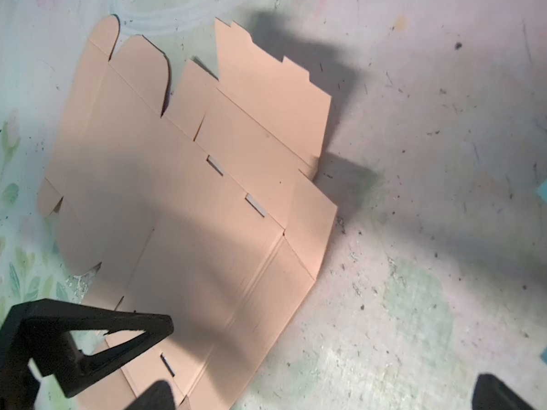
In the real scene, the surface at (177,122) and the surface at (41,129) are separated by 23.5cm, point to point.
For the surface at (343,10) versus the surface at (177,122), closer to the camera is the surface at (343,10).
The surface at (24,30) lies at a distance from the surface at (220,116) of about 35.8cm.
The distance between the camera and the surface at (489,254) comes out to 12.7cm.
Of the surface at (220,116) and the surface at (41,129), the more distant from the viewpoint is the surface at (41,129).
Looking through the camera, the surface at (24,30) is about 43.5cm away.
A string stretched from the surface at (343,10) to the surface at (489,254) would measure 14.6cm.
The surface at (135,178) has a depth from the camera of 29.1cm.
